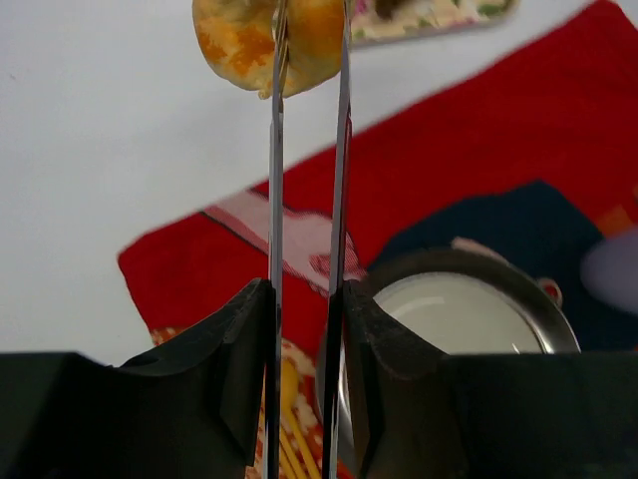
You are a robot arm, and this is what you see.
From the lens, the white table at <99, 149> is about 40.6 centimetres away.
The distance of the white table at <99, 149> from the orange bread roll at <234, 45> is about 27.5 centimetres.
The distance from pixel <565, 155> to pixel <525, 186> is 4.8 centimetres.
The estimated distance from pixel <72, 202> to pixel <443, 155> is 37.7 centimetres.
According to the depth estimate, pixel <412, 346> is 8.3 centimetres from the camera.
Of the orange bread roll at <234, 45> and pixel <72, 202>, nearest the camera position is the orange bread roll at <234, 45>.
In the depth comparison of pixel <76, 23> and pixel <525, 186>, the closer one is pixel <525, 186>.
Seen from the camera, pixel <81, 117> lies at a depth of 41.2 centimetres.
